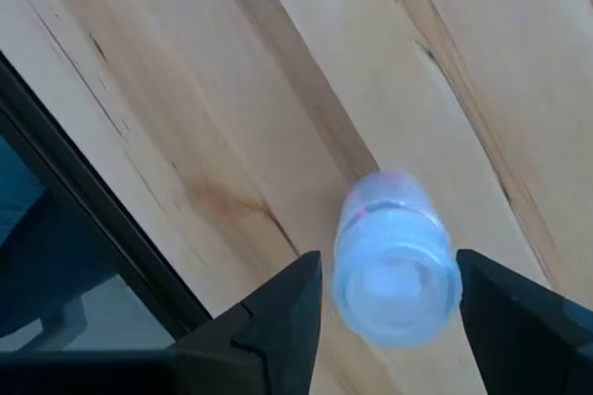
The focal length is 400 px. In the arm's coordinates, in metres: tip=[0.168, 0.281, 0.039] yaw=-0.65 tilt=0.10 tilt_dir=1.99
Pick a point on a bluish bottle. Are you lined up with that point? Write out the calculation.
Bluish bottle: pixel (395, 282)
Spot straight below the gripper: (395, 264)
Offset right in the image ≈ 0.000 m
Offset up in the image ≈ 0.006 m (as if seen from straight overhead; perspective puts the point's pixel below the landing spot)
Image right, in the arm's axes = (cos(yaw), sin(yaw)) = (cos(-0.65), sin(-0.65)) = (0.796, -0.605)
Image up, in the arm's axes = (-sin(yaw), cos(yaw)) = (0.605, 0.796)
Move = offset right · image right + offset up · image up = 0.000 · (0.796, -0.605) + 0.006 · (0.605, 0.796) = (0.004, 0.005) m
Target = tip + move = (0.168, 0.281) + (0.004, 0.005) = (0.172, 0.286) m
Length of the move = √(0.004² + 0.005²) = 0.006 m
Lined up (within 0.02 m)? 0.006 < 0.02, so yes
